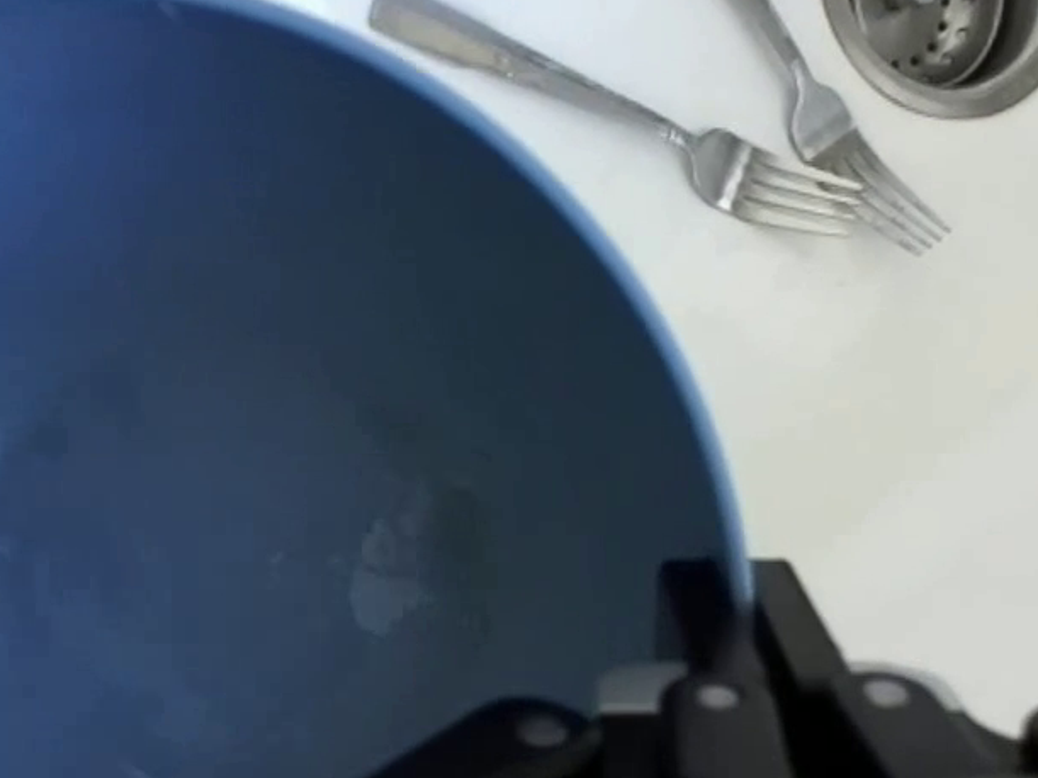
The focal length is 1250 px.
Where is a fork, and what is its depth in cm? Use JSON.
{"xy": [758, 186], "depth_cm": 45.7}
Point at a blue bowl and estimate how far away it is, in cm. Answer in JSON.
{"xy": [101, 445], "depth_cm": 20.4}
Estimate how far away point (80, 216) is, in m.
0.18
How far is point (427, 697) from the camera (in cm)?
20.6
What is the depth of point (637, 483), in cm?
17.0
